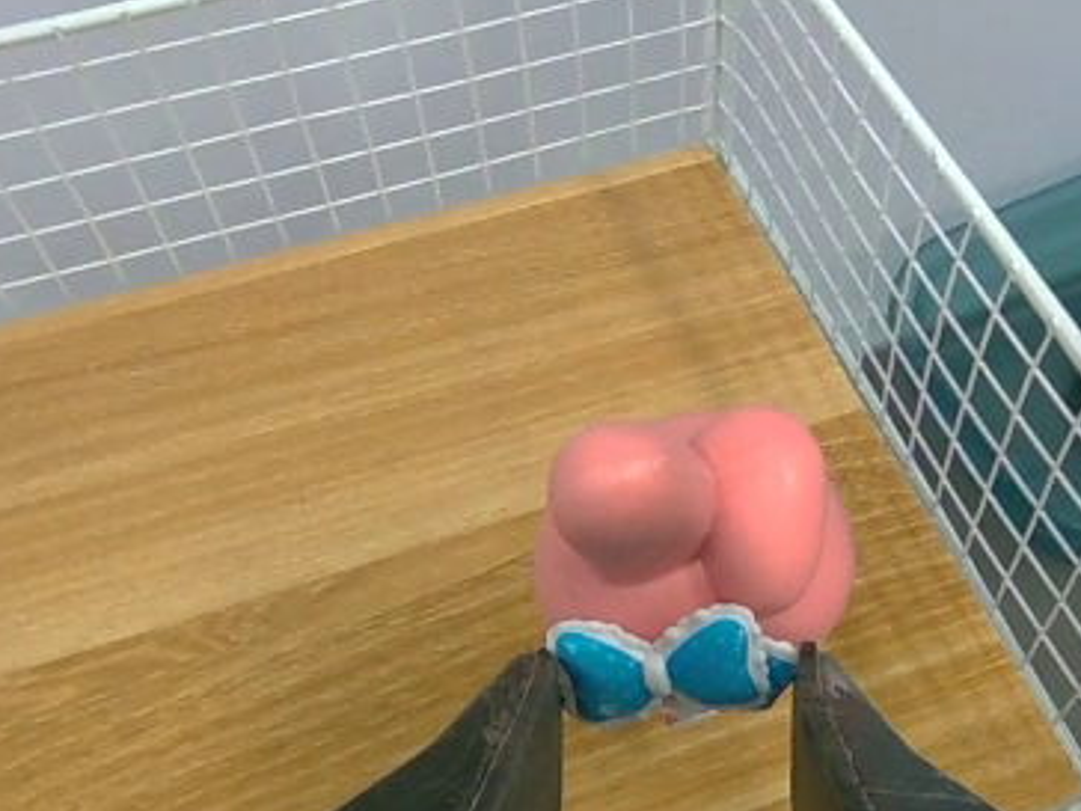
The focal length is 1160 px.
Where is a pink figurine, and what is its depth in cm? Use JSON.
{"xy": [696, 554], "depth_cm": 13.9}
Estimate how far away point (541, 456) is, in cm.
25.3
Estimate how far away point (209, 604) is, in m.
0.233
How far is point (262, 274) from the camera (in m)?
0.282
